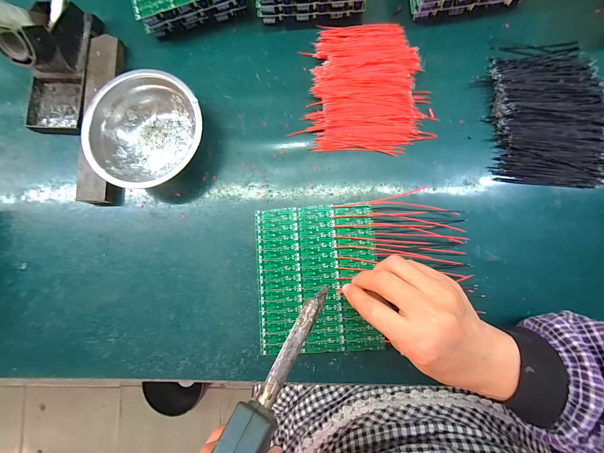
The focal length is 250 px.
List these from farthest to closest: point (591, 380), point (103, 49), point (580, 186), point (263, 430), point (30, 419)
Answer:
point (30, 419)
point (103, 49)
point (580, 186)
point (591, 380)
point (263, 430)

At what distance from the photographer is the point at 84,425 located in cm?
93.2

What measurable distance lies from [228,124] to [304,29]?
147 millimetres

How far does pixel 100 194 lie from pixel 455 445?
18.44 inches

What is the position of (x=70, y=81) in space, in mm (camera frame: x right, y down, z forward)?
(-285, -179, 314)

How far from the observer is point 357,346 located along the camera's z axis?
257 millimetres

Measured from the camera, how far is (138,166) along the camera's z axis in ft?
0.995

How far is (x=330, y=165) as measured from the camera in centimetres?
29.2

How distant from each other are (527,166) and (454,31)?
175mm

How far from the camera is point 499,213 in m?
0.271

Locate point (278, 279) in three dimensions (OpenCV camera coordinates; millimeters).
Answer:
(-25, 56, 271)

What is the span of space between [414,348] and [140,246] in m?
0.301

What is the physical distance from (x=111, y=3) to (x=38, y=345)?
42.9cm

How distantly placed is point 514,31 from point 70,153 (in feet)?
1.772

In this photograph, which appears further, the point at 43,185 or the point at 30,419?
the point at 30,419

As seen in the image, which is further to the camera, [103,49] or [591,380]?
[103,49]

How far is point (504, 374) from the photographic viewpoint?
199mm

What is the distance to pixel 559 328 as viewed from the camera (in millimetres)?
216

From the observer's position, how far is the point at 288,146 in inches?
11.73

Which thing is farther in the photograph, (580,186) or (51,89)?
(51,89)

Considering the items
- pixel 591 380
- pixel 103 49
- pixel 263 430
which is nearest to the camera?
pixel 263 430

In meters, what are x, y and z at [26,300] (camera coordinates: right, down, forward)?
(-0.322, 0.086, 0.297)

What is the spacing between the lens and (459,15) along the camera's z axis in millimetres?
295
